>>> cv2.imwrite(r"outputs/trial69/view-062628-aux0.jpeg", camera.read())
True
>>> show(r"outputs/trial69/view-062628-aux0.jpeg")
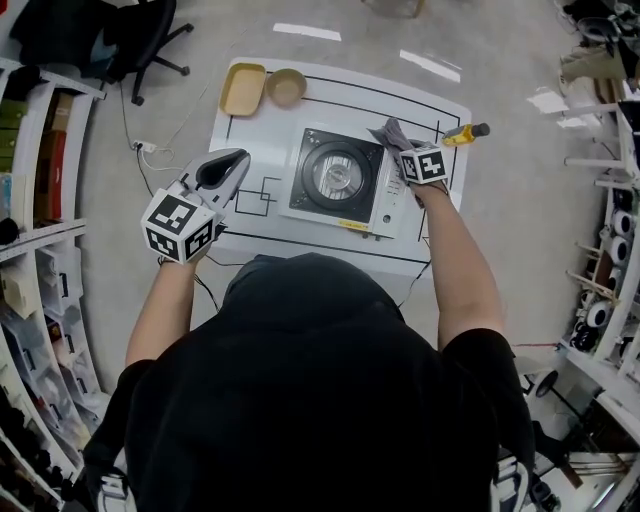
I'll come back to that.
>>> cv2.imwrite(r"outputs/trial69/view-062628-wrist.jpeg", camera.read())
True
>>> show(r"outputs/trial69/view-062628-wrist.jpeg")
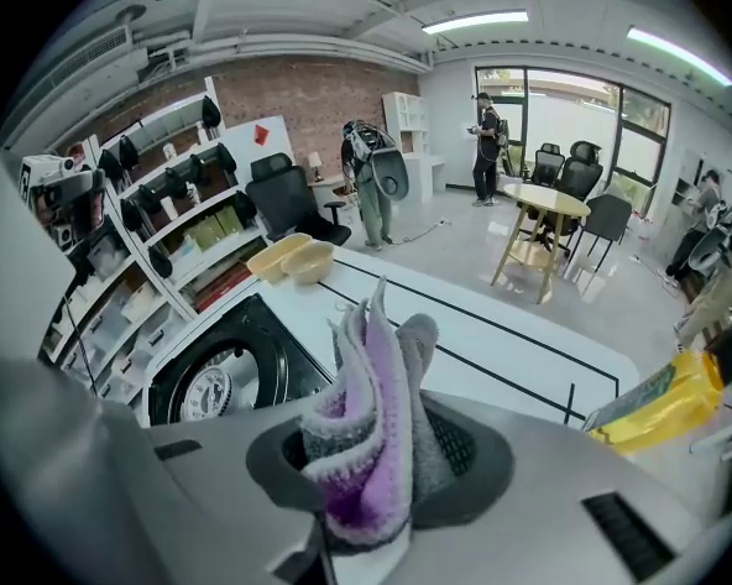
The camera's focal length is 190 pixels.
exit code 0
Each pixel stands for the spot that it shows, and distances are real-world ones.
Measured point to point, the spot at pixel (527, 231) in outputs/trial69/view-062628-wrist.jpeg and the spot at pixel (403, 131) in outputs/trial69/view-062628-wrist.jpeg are 2.88 m apart.
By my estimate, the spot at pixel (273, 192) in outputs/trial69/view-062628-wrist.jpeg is 1.43 m from the camera.
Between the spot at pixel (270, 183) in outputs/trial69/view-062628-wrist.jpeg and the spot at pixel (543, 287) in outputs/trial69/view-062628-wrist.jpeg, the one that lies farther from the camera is the spot at pixel (270, 183) in outputs/trial69/view-062628-wrist.jpeg.
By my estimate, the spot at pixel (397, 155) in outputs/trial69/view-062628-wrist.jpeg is 1.42 m from the camera.
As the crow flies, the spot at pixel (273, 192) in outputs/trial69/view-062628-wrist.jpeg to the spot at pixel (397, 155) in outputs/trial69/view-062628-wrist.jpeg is 1.11 m.
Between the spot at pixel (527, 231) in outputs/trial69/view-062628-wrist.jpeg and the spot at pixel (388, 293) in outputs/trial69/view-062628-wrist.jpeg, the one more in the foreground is the spot at pixel (388, 293) in outputs/trial69/view-062628-wrist.jpeg.
